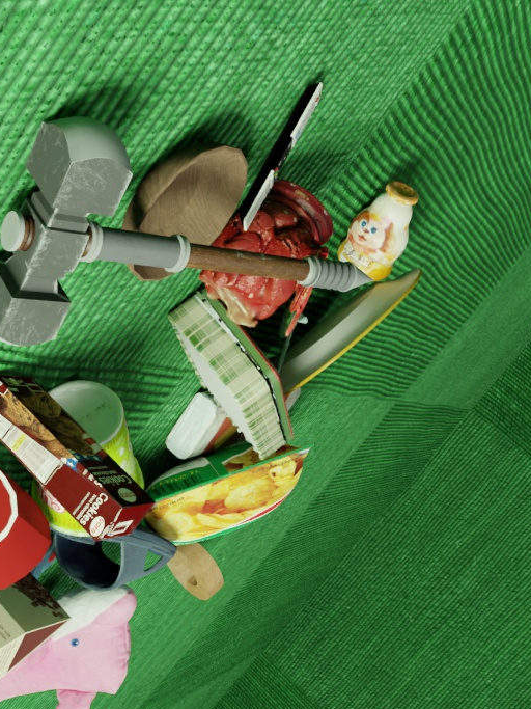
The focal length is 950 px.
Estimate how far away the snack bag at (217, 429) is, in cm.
111.3
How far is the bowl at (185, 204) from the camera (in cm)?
68.5
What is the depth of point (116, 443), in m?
0.745
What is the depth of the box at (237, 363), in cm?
90.3
